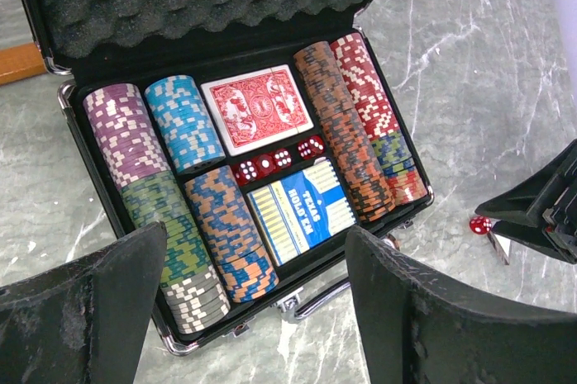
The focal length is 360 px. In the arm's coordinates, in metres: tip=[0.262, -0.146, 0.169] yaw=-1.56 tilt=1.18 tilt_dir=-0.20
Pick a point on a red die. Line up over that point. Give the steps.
Red die: pixel (479, 223)
Where the gripper would land: (187, 247)
Gap right in the picture ≈ 0.373 m
Gap up in the picture ≈ 0.048 m
Picture right, in the arm's axes = (cos(yaw), sin(yaw)) = (cos(-1.56), sin(-1.56)) = (0.011, -1.000)
Picture up, in the arm's axes = (-sin(yaw), cos(yaw)) = (1.000, 0.011)
Move = gap right × picture right + gap up × picture up = 0.373 × (0.011, -1.000) + 0.048 × (1.000, 0.011) = (0.052, -0.372) m
Goal = tip + move = (0.262, -0.146) + (0.052, -0.372) = (0.314, -0.518) m
Length of the move = √(0.052² + (-0.372)²) = 0.376 m
Lined up before moving (within 0.02 m)? 0.376 ≥ 0.02, so no
